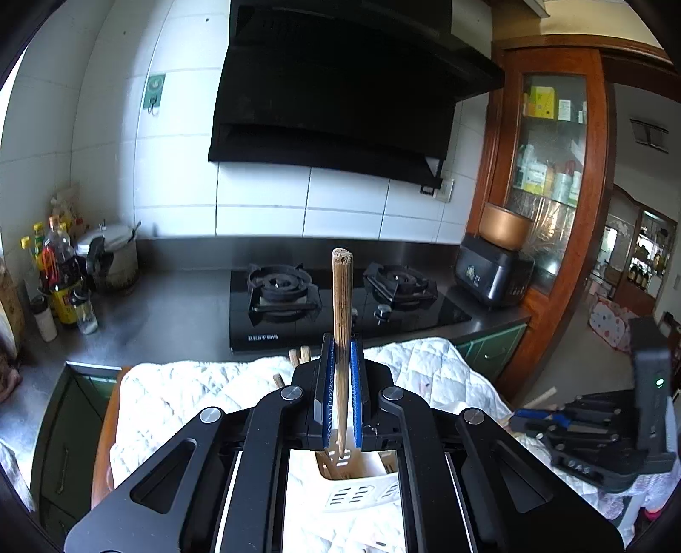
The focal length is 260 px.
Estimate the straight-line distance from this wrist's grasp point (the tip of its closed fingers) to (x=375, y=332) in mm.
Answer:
577

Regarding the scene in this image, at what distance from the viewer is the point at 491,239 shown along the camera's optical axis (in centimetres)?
88.2

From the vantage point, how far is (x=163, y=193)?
721 millimetres

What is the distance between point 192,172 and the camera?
73.5cm

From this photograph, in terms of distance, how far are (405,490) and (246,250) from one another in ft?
3.075

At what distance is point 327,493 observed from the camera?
0.192 m

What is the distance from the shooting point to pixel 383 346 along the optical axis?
1.952 ft

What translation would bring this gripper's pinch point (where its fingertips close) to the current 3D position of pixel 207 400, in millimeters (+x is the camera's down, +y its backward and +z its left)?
(179, -237, 231)

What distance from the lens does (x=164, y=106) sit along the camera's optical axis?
0.587 m

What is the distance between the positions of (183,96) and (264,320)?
30.88 inches

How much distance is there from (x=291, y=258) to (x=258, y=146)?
1.413 feet

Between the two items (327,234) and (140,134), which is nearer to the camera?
(140,134)

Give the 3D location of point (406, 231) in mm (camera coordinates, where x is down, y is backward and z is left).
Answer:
(-195, -1143, -284)

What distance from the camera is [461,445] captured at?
6.1 cm

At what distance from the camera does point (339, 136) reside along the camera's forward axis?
806 millimetres

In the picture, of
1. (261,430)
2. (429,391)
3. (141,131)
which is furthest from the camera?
(141,131)

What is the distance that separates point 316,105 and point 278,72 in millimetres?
169

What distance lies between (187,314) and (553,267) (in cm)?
137.3

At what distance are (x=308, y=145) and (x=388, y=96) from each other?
340 mm

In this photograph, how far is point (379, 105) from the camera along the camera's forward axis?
76.6 cm

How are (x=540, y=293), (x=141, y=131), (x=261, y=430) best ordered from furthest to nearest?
(x=540, y=293), (x=141, y=131), (x=261, y=430)

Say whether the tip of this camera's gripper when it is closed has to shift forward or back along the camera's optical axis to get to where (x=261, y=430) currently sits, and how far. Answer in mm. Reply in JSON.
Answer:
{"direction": "back", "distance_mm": 69}

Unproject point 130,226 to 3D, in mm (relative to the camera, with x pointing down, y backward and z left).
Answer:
(-176, -708, 768)

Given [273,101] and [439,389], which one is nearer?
[439,389]

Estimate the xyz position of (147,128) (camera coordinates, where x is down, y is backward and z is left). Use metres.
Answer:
(-0.495, -0.596, 0.659)

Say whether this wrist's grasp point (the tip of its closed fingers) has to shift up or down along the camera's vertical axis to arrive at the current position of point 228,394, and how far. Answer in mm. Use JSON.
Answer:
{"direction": "down", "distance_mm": 173}

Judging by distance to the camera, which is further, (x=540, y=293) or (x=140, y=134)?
(x=540, y=293)
